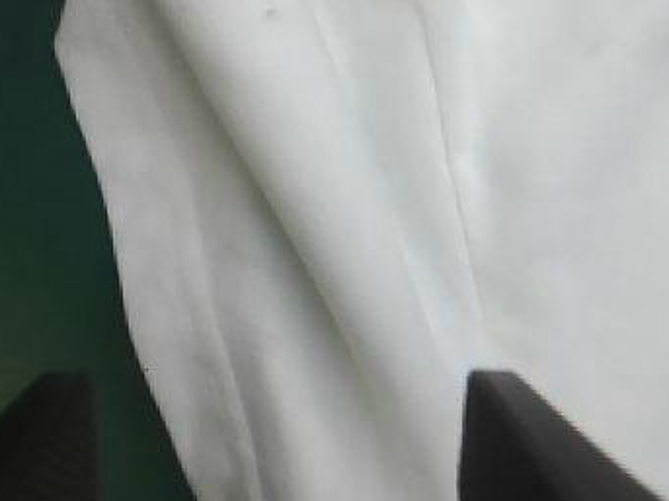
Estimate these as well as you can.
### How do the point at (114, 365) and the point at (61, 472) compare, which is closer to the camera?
Between the point at (61, 472) and the point at (114, 365), the nearer to the camera turns out to be the point at (61, 472).

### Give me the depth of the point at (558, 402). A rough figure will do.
The range from the camera to the point at (558, 402) is 22 cm.

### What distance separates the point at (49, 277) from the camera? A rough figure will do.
The depth at the point at (49, 277) is 22 cm.

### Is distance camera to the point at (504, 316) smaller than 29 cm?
yes

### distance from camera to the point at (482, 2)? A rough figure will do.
Judging by eye, the point at (482, 2) is 22 cm from the camera.

